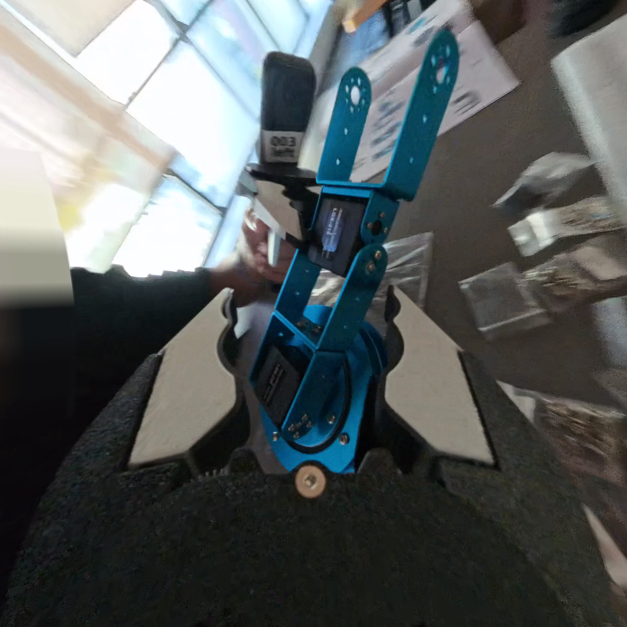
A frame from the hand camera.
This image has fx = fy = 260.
The Euclidean distance from the surface at (181, 107) to the surface at (588, 166) measures 107.6 inches.
In this photo, of the surface at (181, 107) and the surface at (588, 166), the more distant one is the surface at (181, 107).
In this image, the depth of the surface at (204, 261) is roughly 86.6 inches.
From the camera's viewpoint, the closer of the surface at (432, 464) and the surface at (267, 377) is the surface at (432, 464).
The distance separating the surface at (397, 4) and the surface at (204, 261) is roughly 75.6 inches.
The surface at (215, 460) sits 2.7 inches from the camera.
The camera is separated from the surface at (397, 4) by 49.5 inches.
